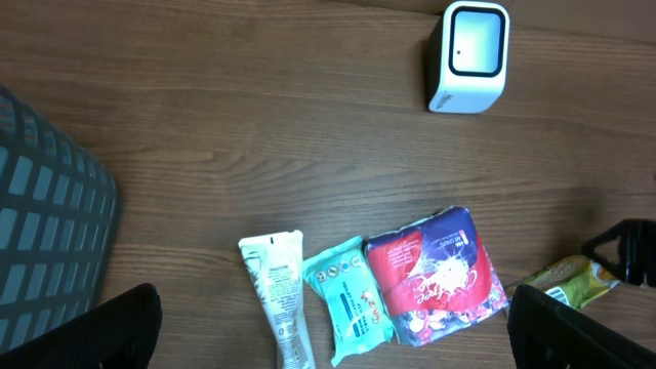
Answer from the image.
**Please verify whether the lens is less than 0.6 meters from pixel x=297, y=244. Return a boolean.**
True

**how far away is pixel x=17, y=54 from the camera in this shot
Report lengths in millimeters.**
433 millimeters.

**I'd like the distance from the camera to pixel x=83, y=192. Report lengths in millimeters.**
313 millimeters.

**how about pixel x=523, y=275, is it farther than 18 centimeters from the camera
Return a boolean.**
True

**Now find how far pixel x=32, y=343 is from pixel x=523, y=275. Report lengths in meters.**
0.497 meters.

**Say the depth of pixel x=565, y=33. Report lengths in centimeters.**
53.2 centimeters.

